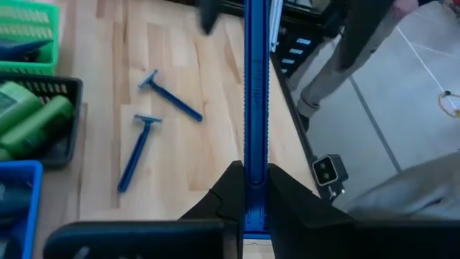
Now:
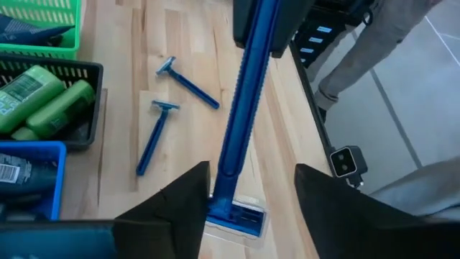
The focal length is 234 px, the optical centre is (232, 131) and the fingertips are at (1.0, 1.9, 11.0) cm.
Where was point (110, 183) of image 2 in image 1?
[90, 200]
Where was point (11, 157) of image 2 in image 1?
out of view
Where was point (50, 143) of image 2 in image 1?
[25, 163]
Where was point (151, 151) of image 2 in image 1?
[133, 166]
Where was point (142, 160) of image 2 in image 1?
[124, 175]
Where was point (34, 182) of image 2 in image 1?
[6, 204]
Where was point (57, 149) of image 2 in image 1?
[32, 168]
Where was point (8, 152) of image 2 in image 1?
out of view
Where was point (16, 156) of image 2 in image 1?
out of view
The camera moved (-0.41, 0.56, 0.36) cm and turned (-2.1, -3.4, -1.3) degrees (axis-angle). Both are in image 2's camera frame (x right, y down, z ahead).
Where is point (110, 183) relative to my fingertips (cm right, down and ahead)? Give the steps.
Match in image 1: (90, 200)
Lens distortion: small
Corrected for the turn = (90, 200) rotated by (2.1, 3.4, 1.3) degrees = (108, 186)
Shift in y = 186 - 183 = 3 px, too small to triangulate
Depth: about 28.9 cm
Right of the camera = (x - centre x) * depth / focal length = (110 - 232) * 28.9 / 234 = -15.1 cm
Down from the camera = (y - centre y) * depth / focal length = (183 - 131) * 28.9 / 234 = 6.4 cm
From the fingertips = (right, down, depth) - fingertips = (-15.1, 6.4, 28.9) - (1.0, 1.9, 11.0) = (-16.1, 4.5, 17.9) cm
If I closed now, would that point be between the fingertips? no
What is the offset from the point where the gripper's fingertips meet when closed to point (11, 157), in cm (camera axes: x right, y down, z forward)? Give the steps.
Match in image 1: out of view, so can't triangulate
Depth: about 21.8 cm
Right of the camera: about -20.9 cm
Down from the camera: about 2.4 cm
From the fingertips = (right, down, depth) - fingertips = (-20.9, 2.4, 21.8) - (1.0, 1.9, 11.0) = (-21.9, 0.5, 10.8) cm
If I closed now, would that point be between the fingertips? no
